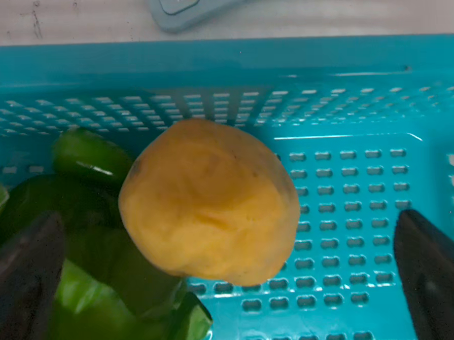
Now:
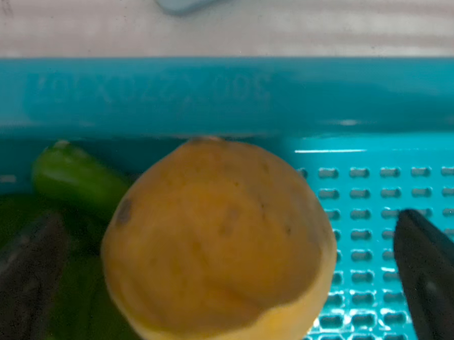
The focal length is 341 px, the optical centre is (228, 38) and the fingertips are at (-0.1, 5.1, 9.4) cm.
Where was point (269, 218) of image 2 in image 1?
[240, 165]
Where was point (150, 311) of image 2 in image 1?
[156, 232]
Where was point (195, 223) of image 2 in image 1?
[187, 168]
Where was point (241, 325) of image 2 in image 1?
[222, 239]
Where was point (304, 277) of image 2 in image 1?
[266, 209]
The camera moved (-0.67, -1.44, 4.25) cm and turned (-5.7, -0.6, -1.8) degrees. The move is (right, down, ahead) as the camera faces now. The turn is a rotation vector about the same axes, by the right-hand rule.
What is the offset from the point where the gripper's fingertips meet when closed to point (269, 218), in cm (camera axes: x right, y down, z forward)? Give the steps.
Same point in image 1: (240, 165)
Lens distortion: small
Without the rotation = (240, 165) rotated by (5.7, 0.6, 1.8) degrees = (240, 128)
Parallax in y = 128 - 218 = -90 px
Pixels from centre = 128 - 38 = 90 px
Depth = (focal length × move down - pixels from centre × move ahead) / parallax = (341 × (-1.44) - 90 × 4.25) / (-90) = (-491.04 - 382.5) / (-90) = -873.54 / (-90) = 9.7 cm
Right of the camera ≈ 1.2 cm
Down from the camera ≈ 4.8 cm
From the fingertips = (right, down, depth) - fingertips = (1.2, 4.8, 9.7) - (-0.1, 5.1, 9.4) = (1.3, -0.3, 0.3) cm
Would closing now pinch that exact spot? yes
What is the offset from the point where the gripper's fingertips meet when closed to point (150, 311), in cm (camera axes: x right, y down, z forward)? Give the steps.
Same point in image 1: (156, 232)
Lens distortion: small
Without the rotation = (156, 232) rotated by (5.7, 0.6, 1.8) degrees = (158, 187)
Parallax in y = 187 - 311 = -124 px
Pixels from centre = 187 - 38 = 149 px
Depth = (focal length × move down - pixels from centre × move ahead) / parallax = (341 × (-1.44) - 149 × 4.25) / (-124) = (-491.04 - 633.25) / (-124) = -1124.29 / (-124) = 9.1 cm
Right of the camera ≈ -2.1 cm
Down from the camera ≈ 6.9 cm
From the fingertips = (right, down, depth) - fingertips = (-2.1, 6.9, 9.1) - (-0.1, 5.1, 9.4) = (-2.0, 1.8, -0.3) cm
Would closing now pinch that exact spot? maybe
